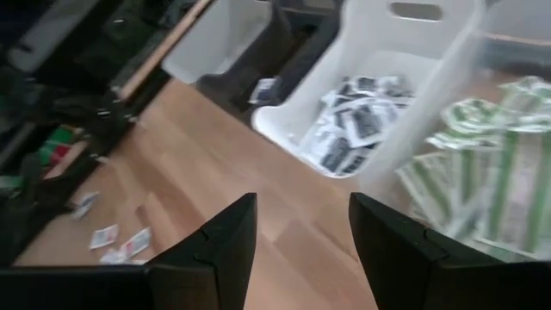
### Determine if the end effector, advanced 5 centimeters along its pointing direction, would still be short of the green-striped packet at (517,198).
Yes

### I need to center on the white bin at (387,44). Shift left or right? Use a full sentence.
To center on the white bin at (387,44), the arm must translate right.

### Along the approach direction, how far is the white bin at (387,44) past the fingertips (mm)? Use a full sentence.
The approach depth from the fingertips to the white bin at (387,44) is about 262 millimeters.

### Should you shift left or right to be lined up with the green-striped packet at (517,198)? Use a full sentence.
To grasp the green-striped packet at (517,198), the jaws have to slide right.

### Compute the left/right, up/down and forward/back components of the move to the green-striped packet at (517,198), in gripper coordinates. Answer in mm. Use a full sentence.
Using the gripper's own axes, the move from the fingertips to the green-striped packet at (517,198) is 144 millimeters right, 34 millimeters down and 62 millimeters forward.

